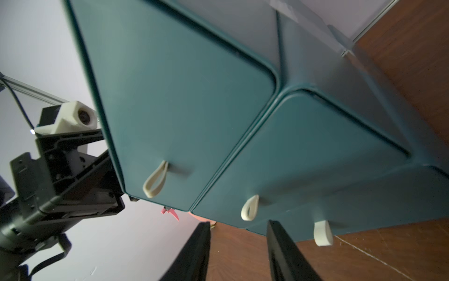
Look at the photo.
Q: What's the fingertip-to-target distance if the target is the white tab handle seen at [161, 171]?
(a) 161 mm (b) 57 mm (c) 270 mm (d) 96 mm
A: b
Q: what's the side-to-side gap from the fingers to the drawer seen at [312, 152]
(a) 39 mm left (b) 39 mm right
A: b
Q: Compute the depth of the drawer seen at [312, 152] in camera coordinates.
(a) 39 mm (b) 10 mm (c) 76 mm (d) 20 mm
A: c
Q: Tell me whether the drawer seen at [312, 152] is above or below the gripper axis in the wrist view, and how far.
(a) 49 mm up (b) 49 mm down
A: a
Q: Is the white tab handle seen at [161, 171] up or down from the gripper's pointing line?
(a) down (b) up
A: b
